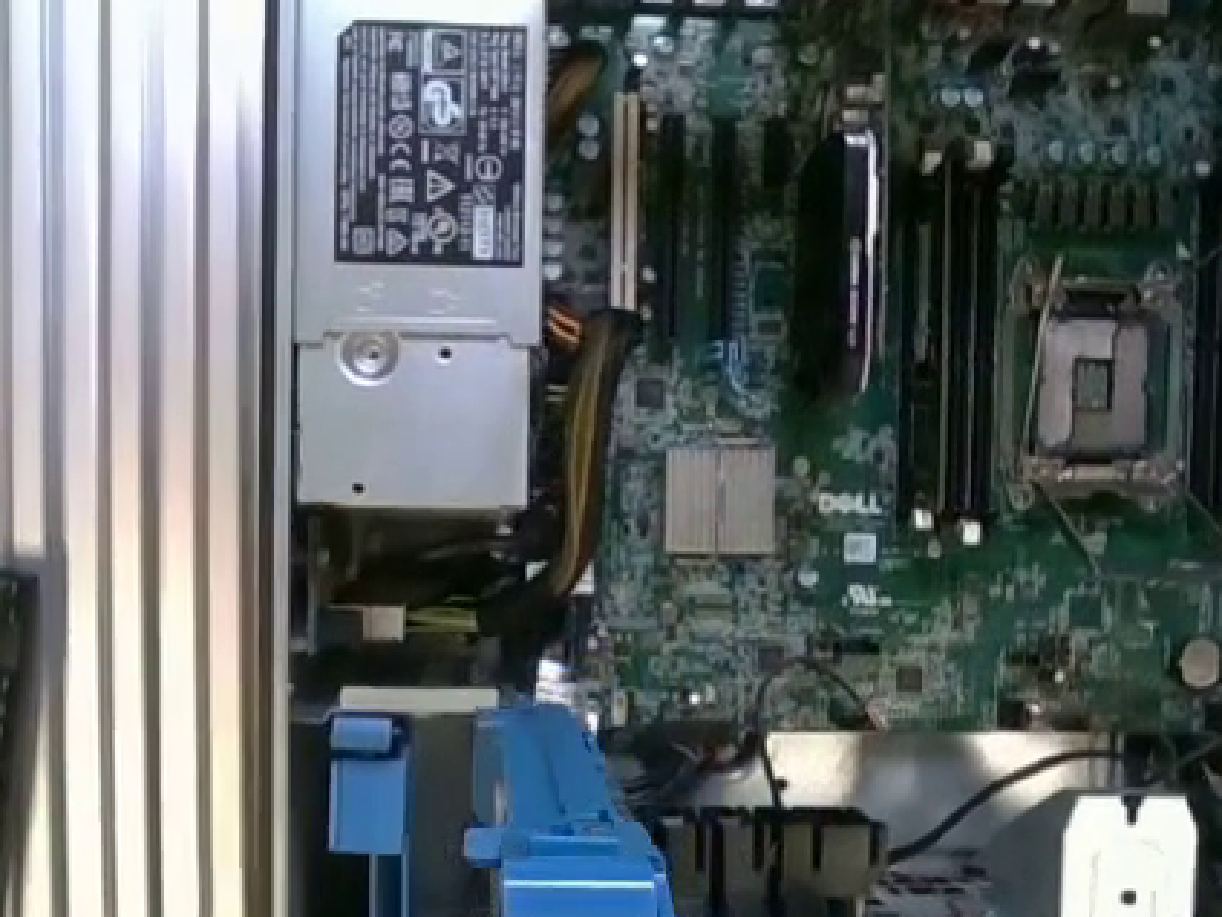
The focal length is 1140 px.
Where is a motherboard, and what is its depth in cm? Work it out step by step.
Location: (955, 468)
Edge pixels: (926, 4), (926, 728)
Apparent size = 728 − 4 = 724 px
Physical size ≈ 29.3 cm
Distance from the camera = focal length × physical size / apparent size = 1140 × 29.3 / 724 = 46.1 cm
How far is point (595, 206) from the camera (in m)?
0.446
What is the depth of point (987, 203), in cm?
45.3
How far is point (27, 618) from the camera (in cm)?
46.9
